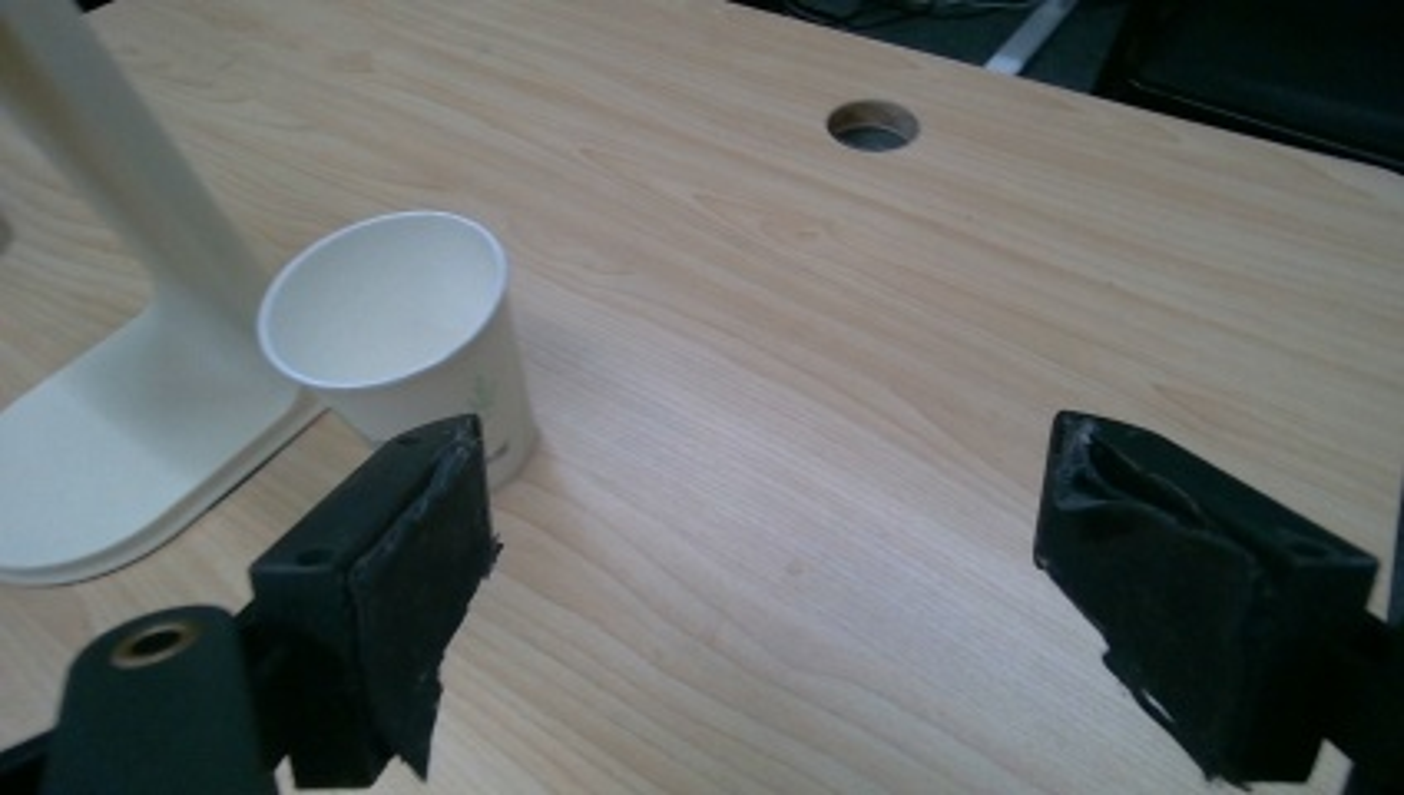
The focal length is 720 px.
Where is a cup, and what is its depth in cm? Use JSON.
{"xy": [382, 313], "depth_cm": 24.2}
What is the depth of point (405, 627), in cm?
7.2
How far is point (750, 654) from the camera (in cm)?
22.3
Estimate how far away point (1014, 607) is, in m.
0.228
